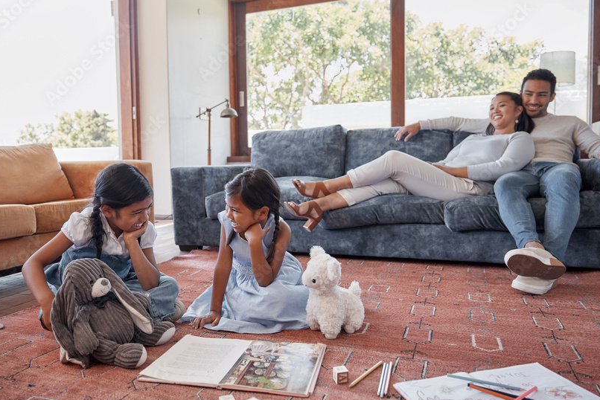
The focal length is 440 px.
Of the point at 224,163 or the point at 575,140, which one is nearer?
the point at 575,140

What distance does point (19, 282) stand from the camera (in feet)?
6.92

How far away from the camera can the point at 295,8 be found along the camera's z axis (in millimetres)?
4575

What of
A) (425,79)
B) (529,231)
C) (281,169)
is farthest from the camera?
(425,79)

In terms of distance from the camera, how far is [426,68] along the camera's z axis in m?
4.15

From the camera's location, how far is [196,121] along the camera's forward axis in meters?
4.31

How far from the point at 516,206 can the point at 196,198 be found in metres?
1.76

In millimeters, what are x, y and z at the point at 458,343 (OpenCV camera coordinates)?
(459, 414, 1306)

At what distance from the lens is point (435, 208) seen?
2.33 meters

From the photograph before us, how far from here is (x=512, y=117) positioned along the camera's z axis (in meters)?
2.51

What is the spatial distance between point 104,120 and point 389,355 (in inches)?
165

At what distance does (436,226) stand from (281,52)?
3005mm

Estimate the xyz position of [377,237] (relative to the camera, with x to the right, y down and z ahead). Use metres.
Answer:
(0.42, 0.20, 2.44)

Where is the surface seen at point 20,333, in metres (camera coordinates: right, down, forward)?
(-0.89, 0.43, 1.39)

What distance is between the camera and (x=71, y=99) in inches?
179

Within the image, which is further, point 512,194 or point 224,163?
point 224,163

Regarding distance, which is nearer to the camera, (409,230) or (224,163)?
(409,230)

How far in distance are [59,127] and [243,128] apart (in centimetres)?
208

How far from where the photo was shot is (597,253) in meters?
2.12

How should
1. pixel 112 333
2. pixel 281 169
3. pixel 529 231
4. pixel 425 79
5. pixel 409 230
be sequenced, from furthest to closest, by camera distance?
pixel 425 79 → pixel 281 169 → pixel 409 230 → pixel 529 231 → pixel 112 333

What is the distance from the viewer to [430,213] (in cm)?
234

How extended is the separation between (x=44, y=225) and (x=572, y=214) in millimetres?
2418

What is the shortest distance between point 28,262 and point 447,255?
189 cm
